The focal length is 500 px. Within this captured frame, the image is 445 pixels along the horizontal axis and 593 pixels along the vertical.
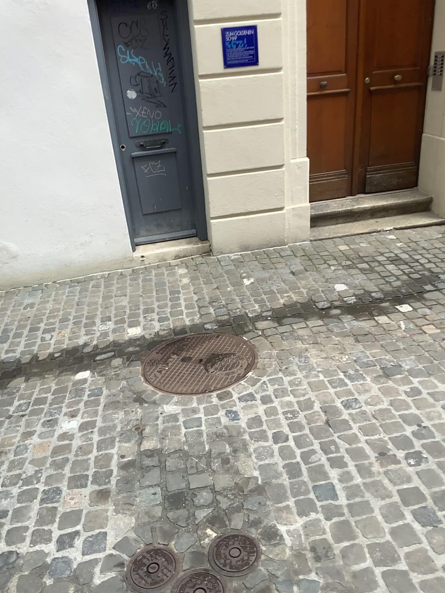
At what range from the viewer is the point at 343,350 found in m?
2.95

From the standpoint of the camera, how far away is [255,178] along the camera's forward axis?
167 inches

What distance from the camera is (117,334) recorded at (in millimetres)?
3436

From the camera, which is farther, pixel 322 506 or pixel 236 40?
pixel 236 40

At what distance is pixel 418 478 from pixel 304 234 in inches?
116

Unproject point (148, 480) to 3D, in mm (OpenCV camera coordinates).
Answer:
(-320, 793, 2142)

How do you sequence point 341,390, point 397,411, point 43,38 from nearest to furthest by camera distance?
1. point 397,411
2. point 341,390
3. point 43,38

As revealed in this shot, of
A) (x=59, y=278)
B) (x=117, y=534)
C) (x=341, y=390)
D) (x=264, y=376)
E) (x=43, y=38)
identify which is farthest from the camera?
(x=59, y=278)

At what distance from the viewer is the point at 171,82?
4.06 metres

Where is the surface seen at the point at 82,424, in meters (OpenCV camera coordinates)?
(-0.72, 0.66, 2.55)

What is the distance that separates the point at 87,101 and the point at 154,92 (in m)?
0.60

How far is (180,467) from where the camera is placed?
7.23 ft

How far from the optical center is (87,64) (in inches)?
144

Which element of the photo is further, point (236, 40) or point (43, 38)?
point (236, 40)

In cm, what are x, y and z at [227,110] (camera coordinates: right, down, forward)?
(4, -149, 396)

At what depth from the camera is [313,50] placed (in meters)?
4.75

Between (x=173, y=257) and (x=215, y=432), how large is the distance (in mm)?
2308

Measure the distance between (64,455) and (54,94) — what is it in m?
2.68

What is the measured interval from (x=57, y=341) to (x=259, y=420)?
66.0 inches

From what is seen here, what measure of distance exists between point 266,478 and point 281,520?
221mm

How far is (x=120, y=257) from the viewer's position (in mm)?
4385

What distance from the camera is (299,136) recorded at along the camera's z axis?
13.9 feet

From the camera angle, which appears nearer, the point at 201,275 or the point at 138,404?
the point at 138,404
